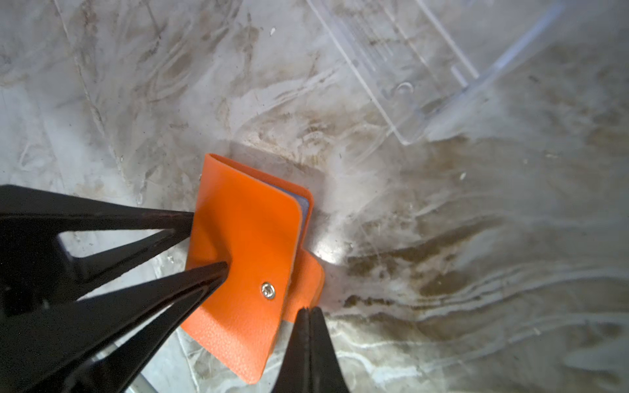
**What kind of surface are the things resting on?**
They are on a shiny, marble-patterned surface in grey and white with brown veins.

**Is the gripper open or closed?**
Open, at least partly

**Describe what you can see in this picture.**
Black gripper fingers reach in from the left and bottom, around a flat orange item with a small metal snap that looks like a card holder or small wallet. A clear plastic container or rack sits near the top right. Both are on a glossy marble-patterned surface.

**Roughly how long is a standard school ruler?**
A standard school ruler is about 30 centimetres long.

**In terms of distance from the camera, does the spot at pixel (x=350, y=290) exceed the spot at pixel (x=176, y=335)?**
no

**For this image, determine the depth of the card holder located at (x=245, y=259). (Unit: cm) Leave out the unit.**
11.7

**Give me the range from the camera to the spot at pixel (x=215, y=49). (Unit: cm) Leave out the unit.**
13.5

